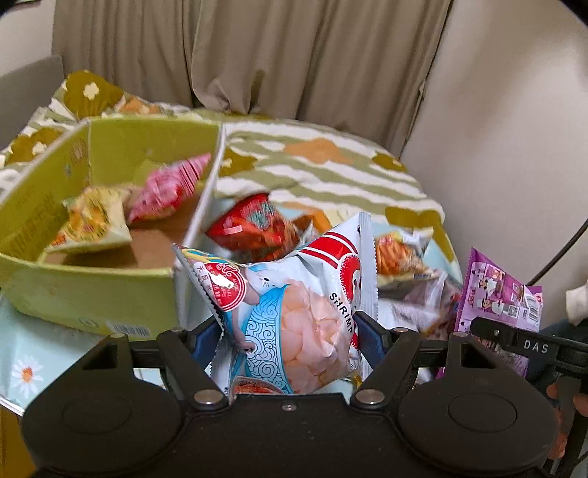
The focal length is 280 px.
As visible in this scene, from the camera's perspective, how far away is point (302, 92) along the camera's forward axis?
4.281 ft

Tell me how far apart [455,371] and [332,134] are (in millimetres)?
1257

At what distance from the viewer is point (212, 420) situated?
0.051 m

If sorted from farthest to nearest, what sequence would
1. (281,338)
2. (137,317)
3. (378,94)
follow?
1. (378,94)
2. (137,317)
3. (281,338)

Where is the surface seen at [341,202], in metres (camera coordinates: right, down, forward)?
(0.167, -0.170, 0.865)

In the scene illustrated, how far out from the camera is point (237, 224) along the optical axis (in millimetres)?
289

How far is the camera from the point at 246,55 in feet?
3.482

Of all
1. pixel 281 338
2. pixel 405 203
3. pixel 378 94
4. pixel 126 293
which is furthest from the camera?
pixel 378 94

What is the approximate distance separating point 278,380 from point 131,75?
1.679 meters

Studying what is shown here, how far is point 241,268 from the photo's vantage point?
0.127m

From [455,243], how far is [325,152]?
67.7 cm

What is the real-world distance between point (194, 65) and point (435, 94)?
1232mm

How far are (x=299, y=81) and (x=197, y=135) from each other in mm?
1122

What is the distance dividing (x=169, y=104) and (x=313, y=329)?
1555 millimetres

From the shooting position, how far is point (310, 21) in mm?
979

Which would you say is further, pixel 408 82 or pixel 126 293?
pixel 408 82

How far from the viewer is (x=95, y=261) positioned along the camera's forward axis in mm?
282

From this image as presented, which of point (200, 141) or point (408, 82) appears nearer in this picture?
point (200, 141)

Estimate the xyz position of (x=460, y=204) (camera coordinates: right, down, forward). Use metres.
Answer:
(0.740, -0.221, 1.010)

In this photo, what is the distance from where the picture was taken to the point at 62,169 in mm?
280

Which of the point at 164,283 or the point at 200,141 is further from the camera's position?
the point at 200,141

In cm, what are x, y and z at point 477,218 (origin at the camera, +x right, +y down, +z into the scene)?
(75.7, -14.8, 91.0)

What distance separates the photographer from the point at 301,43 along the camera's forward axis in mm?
1067
